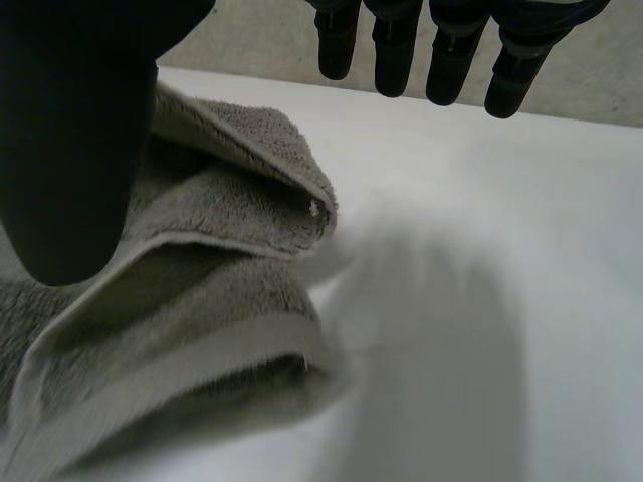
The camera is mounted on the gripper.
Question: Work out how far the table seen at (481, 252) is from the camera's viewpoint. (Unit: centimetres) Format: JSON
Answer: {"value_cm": 23.5}

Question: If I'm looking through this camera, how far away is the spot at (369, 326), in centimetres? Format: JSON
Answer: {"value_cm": 18.2}

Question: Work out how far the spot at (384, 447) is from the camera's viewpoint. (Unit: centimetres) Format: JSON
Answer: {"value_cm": 13.3}

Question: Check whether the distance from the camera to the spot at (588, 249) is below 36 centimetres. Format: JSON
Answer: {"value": true}

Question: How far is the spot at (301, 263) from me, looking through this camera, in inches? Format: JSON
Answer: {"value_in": 8.7}

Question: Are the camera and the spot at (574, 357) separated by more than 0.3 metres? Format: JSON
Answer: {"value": false}

